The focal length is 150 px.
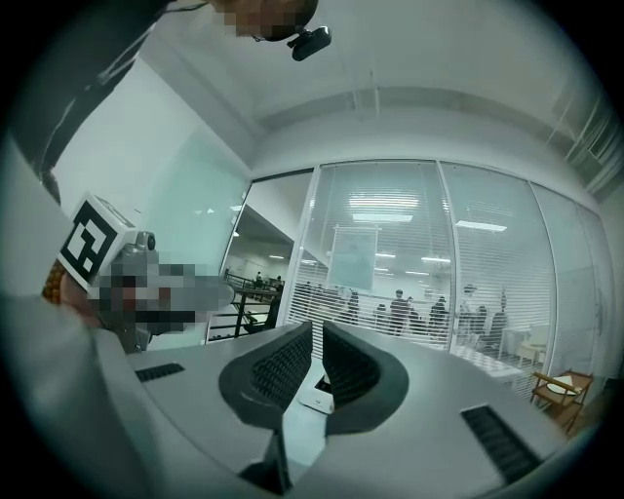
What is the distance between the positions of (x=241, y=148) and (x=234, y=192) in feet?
2.209

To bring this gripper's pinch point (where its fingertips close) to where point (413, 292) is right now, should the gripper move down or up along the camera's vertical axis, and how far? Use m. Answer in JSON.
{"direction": "down", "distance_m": 0.208}

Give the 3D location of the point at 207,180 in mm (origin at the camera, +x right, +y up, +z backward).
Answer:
(-1058, 686, -1225)

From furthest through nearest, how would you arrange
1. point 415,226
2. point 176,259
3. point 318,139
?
point 318,139, point 176,259, point 415,226

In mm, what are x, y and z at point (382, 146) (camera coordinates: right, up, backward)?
(647, 950, -1138)

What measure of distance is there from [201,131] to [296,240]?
1505 millimetres

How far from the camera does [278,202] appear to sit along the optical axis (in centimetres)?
202.8

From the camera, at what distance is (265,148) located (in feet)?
5.943

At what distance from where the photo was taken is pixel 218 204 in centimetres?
138.0

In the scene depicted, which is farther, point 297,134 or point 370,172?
point 297,134

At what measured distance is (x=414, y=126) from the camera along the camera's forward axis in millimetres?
1084

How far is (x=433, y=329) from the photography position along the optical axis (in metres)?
0.648

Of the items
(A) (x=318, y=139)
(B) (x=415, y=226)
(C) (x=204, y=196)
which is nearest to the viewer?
(B) (x=415, y=226)

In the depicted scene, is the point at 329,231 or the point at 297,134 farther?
the point at 297,134

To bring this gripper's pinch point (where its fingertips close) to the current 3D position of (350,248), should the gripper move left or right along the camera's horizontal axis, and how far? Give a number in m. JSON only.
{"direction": "right", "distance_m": 0.267}

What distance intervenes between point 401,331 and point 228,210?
1881 mm

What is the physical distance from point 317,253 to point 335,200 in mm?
464

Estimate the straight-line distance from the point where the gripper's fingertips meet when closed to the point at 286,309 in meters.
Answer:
0.990

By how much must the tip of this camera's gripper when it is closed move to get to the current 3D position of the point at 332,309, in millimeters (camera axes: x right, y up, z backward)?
(138, -339, -812)

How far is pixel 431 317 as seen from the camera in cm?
67.7

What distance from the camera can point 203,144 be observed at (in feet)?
3.609

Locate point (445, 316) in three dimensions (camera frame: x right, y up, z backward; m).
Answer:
(0.764, -0.389, -0.642)

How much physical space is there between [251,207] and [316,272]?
133.4 cm

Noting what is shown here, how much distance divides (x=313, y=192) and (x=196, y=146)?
1.257m

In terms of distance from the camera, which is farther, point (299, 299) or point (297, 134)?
point (297, 134)

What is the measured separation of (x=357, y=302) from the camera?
879 millimetres

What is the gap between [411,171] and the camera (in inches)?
38.59
